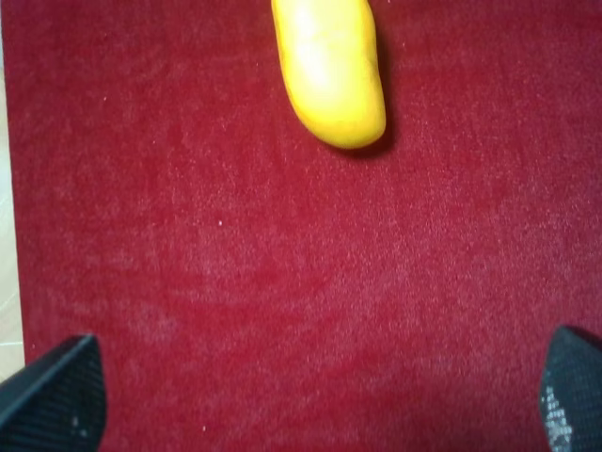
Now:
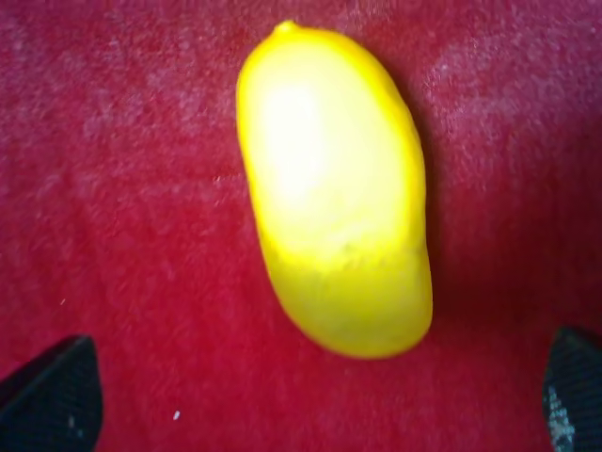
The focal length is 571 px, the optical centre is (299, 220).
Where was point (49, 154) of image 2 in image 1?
[158, 56]
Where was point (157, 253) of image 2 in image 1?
[216, 113]
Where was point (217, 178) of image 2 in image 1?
[256, 65]
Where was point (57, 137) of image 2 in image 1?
[164, 46]
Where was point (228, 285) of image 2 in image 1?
[259, 133]
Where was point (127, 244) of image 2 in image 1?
[198, 107]
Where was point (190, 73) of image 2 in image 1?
[246, 11]
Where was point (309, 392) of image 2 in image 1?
[309, 201]
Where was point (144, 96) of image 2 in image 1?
[218, 24]
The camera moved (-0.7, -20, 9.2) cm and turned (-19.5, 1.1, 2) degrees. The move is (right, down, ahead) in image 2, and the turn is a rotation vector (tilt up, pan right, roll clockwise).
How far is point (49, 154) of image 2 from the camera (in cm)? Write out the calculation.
Same point in image 1: (158, 56)
Lens distortion: small
Corrected for the turn = (158, 56) rotated by (19.5, -1.1, -2) degrees = (109, -183)
Parallax in y = -183 - 154 = -337 px
Pixels from centre = -183 - 220 = -403 px
Depth = (focal length * move down - pixels from centre * move ahead) / parallax = (571 * (-20) - (-403) * 9.2) / (-337) = (-11420 - (-3707.6)) / (-337) = -7712.4 / (-337) = 22.9 cm
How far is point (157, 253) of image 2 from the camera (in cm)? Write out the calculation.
Same point in image 1: (216, 113)
Lens distortion: small
Corrected for the turn = (216, 113) rotated by (19.5, -1.1, -2) degrees = (185, -108)
Parallax in y = -108 - 253 = -361 px
Pixels from centre = -108 - 220 = -328 px
Depth = (focal length * move down - pixels from centre * move ahead) / parallax = (571 * (-20) - (-328) * 9.2) / (-361) = (-11420 - (-3017.6)) / (-361) = -8402.4 / (-361) = 23.3 cm
